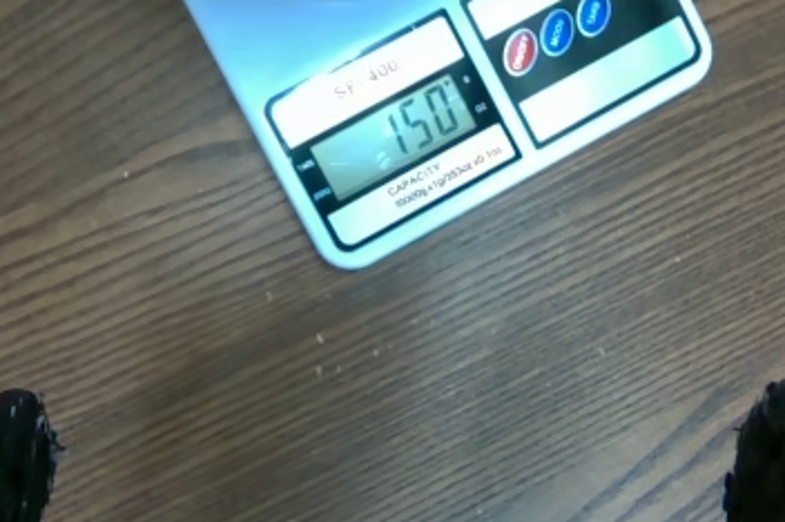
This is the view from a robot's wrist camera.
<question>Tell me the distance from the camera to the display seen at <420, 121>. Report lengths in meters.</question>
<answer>0.237 m</answer>
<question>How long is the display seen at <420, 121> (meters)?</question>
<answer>0.051 m</answer>
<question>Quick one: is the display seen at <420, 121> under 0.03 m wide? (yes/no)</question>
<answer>Yes</answer>
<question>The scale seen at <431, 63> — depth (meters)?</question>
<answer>0.237 m</answer>
